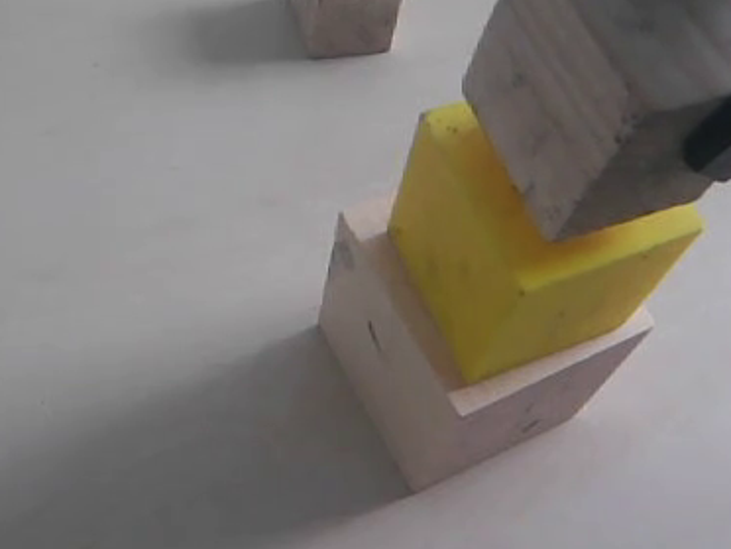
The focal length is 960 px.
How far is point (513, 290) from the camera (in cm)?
24.9
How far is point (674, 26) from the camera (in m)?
0.196
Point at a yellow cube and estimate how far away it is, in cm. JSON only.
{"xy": [513, 298], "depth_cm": 25.1}
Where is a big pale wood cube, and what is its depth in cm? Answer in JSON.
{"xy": [606, 58], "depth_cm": 19.3}
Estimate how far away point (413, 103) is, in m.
0.449
